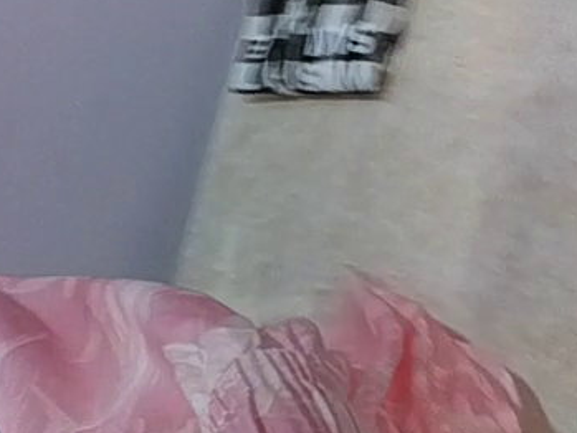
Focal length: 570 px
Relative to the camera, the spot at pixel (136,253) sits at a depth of 81.8 cm.
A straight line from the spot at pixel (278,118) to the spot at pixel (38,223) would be 35.3 cm long.
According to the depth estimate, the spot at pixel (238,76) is 75.9 cm from the camera.
